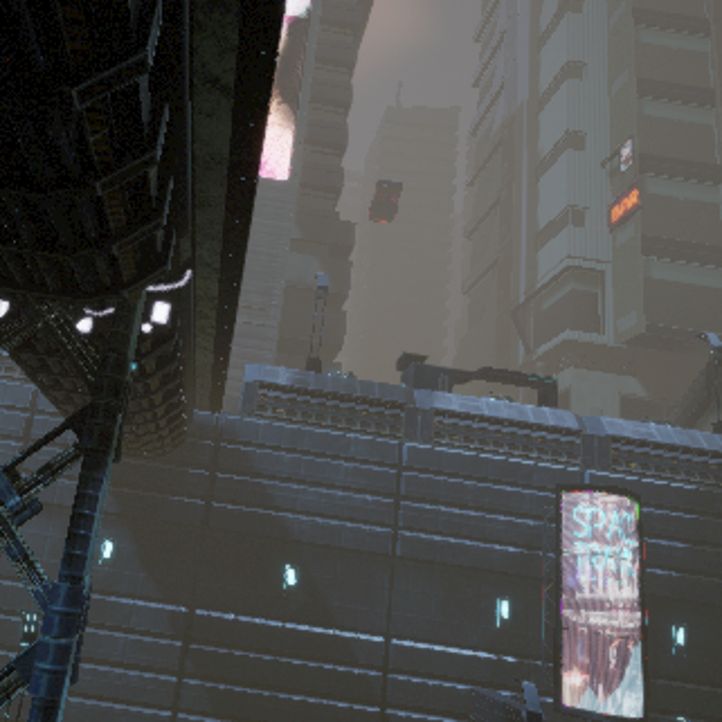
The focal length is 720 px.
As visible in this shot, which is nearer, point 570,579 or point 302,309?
point 570,579

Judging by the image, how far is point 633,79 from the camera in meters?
52.2

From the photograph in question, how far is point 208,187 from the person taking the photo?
972cm

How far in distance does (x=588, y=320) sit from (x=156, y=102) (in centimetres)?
4687

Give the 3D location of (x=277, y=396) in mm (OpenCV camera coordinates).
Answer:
(-2936, 1190, 24164)

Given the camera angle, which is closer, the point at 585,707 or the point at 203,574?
the point at 203,574

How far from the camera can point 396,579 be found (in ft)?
75.9

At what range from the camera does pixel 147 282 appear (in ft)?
28.9

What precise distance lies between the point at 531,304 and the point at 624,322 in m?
8.93

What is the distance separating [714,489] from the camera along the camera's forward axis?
2657cm

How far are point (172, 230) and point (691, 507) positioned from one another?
72.3ft

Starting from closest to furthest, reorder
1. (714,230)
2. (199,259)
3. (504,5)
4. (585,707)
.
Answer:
1. (199,259)
2. (585,707)
3. (714,230)
4. (504,5)

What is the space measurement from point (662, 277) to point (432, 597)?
1284 inches

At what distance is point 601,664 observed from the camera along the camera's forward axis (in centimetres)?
2387

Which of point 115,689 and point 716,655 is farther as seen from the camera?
point 716,655

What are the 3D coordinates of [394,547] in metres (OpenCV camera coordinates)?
(0.86, 5.85, 23.48)

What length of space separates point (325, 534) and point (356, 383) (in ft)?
17.6

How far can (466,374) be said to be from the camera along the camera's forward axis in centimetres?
2872

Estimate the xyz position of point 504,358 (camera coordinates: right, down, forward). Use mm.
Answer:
(10613, -286, 58828)

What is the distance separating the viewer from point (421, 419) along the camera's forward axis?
81.9 ft

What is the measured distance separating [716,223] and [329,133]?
84.7ft

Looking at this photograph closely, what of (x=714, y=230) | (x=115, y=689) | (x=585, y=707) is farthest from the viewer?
(x=714, y=230)

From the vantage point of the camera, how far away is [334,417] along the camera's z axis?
961 inches
